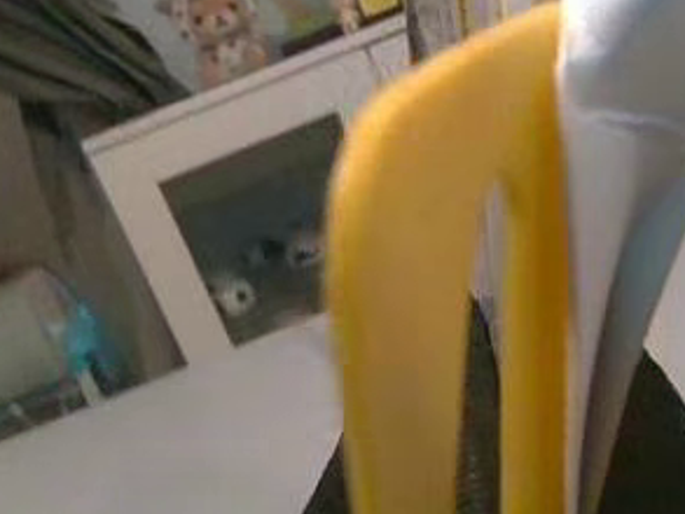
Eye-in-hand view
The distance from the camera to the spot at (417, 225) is 0.058m.
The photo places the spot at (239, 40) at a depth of 1.321m.
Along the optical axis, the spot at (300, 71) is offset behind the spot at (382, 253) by 1.043m.
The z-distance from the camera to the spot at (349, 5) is 1.317m.
